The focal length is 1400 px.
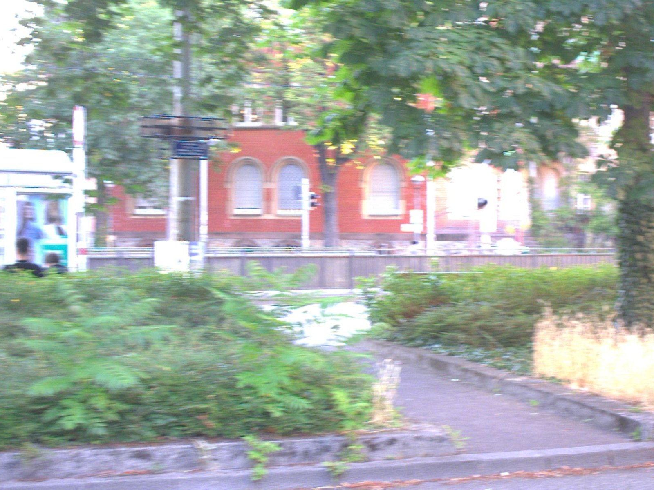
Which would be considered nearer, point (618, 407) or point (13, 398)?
point (13, 398)

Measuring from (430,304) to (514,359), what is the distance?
2.33 m

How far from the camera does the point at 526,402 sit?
11715 millimetres

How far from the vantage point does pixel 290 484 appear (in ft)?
27.6

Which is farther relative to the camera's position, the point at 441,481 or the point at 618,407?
the point at 618,407

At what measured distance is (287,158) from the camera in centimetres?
6364

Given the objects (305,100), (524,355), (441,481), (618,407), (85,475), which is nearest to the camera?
(85,475)

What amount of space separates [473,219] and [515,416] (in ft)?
169

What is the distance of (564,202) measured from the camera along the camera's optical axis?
66060 millimetres

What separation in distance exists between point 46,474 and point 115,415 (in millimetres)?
575

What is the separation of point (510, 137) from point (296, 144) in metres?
52.9

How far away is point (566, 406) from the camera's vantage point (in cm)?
1116

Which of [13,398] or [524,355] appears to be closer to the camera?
[13,398]

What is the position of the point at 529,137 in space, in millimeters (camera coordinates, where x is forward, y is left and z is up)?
(10789, -1563, 824)

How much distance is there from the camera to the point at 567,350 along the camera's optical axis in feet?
39.3

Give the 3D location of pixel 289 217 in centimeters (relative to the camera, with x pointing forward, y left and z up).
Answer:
(6364, 172, 124)

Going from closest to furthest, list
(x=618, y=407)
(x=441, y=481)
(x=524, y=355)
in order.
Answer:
(x=441, y=481)
(x=618, y=407)
(x=524, y=355)

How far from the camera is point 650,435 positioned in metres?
9.80

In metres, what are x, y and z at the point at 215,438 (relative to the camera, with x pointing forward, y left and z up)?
(8.72, 0.69, -1.20)

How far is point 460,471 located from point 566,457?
2.66 feet

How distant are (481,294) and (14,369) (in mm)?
7273

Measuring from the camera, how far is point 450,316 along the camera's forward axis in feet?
48.2

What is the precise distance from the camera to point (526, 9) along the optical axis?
37.1ft
